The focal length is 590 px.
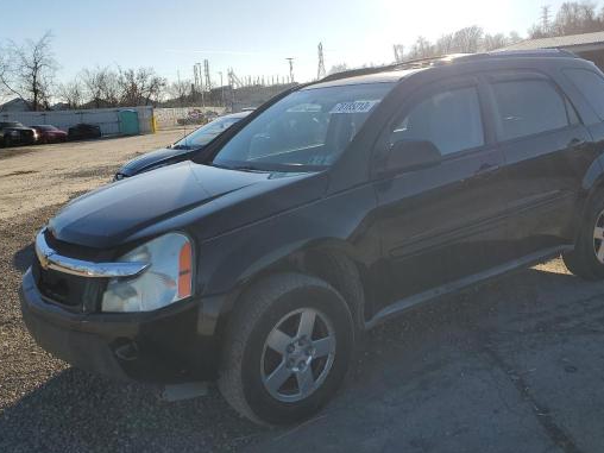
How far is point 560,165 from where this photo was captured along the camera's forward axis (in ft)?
14.2

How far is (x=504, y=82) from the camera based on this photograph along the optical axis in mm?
4172

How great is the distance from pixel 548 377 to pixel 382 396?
0.99 metres

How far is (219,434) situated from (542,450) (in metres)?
1.61

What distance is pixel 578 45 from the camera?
40.1 metres

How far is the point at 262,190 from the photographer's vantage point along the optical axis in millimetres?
3146

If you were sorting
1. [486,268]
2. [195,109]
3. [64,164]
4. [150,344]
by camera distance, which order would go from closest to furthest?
[150,344]
[486,268]
[64,164]
[195,109]

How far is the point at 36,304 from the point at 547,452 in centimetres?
266

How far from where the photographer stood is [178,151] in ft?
29.2

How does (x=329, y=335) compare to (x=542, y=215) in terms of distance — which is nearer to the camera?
(x=329, y=335)

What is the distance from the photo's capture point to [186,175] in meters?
3.85

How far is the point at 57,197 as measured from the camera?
12177 millimetres

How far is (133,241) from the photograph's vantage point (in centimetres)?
284

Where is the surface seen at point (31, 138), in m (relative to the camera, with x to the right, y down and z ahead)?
(-18.75, -6.10, 41.98)

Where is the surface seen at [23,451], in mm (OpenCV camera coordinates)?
(-1407, 1136, 3030)

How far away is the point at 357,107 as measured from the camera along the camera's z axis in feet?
12.3

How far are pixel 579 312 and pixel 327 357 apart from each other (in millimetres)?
2230

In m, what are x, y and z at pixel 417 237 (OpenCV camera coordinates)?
(0.69, 0.06, 3.50)

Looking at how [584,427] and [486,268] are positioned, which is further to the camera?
[486,268]

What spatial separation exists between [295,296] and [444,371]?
3.94 ft

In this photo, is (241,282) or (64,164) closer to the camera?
(241,282)

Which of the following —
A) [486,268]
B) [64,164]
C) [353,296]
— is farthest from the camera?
[64,164]

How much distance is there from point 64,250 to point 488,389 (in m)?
2.42
